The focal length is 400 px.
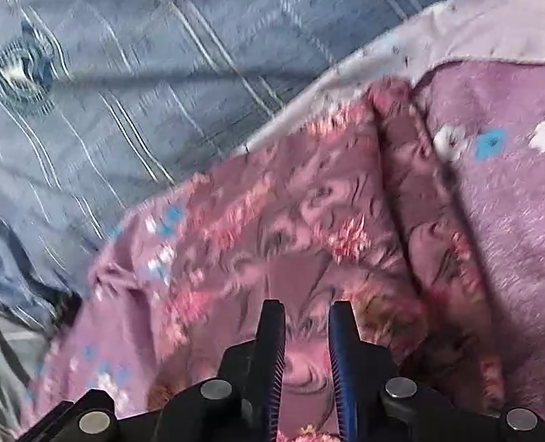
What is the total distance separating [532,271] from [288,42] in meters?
0.26

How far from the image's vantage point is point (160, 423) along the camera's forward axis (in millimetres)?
70

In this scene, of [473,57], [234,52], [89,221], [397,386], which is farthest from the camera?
[89,221]

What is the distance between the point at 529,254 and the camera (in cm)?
14.8

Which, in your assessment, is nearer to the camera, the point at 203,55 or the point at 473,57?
the point at 473,57

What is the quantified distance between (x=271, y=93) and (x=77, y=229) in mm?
347

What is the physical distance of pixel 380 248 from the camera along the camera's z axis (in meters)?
0.17

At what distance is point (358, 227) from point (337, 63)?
181 millimetres

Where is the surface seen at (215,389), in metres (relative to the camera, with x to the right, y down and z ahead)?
(-0.013, 0.036, 0.081)

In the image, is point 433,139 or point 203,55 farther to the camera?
point 203,55

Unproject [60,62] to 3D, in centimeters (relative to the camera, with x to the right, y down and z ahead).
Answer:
(-24.8, -17.9, 38.8)

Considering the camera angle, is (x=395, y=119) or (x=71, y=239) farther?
(x=71, y=239)

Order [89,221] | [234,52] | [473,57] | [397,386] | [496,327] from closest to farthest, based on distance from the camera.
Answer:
[397,386]
[496,327]
[473,57]
[234,52]
[89,221]

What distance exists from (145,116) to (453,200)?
325 millimetres

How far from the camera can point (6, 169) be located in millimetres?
513

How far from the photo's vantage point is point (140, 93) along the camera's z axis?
15.25 inches

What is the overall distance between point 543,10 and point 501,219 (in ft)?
0.48

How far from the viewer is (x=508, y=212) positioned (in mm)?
168

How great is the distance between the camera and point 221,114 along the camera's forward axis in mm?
372

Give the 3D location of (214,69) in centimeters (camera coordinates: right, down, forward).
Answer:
(-5.4, -13.7, 34.2)

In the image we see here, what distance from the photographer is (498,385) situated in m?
0.12

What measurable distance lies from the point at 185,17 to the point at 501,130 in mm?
282

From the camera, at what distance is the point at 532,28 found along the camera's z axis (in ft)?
0.62
